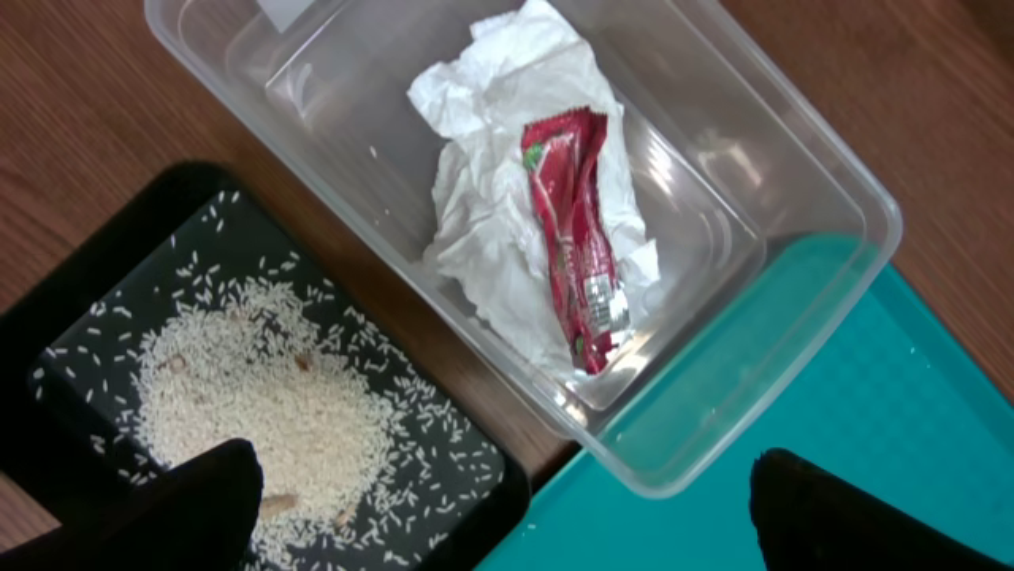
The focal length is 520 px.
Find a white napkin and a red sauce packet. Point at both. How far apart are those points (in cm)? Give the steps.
White napkin: pixel (523, 76), depth ~ 28.8 cm
Red sauce packet: pixel (564, 137), depth ~ 27.3 cm
Offset in the image plane ~ 4.4 cm
Depth offset = 28.8 - 27.3 = 1.5 cm
Distance = sqrt(offset in the image plane**2 + depth offset**2) = sqrt(4.4**2 + 1.5**2) = 4.6 cm
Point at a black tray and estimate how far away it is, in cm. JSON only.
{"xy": [192, 213], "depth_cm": 30.4}
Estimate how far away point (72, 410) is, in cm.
29.6
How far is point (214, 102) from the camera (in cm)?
30.6
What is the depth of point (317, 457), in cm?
31.1
